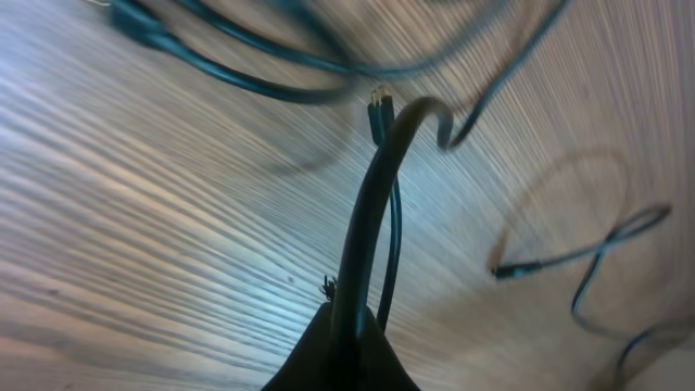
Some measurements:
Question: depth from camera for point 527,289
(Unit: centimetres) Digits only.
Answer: 36.9

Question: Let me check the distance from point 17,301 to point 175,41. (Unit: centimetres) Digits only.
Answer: 16.0

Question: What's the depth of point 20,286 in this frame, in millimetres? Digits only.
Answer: 178

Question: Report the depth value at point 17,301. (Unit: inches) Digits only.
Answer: 7.2

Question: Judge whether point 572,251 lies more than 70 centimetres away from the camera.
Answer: no

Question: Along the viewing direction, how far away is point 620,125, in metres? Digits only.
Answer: 0.276

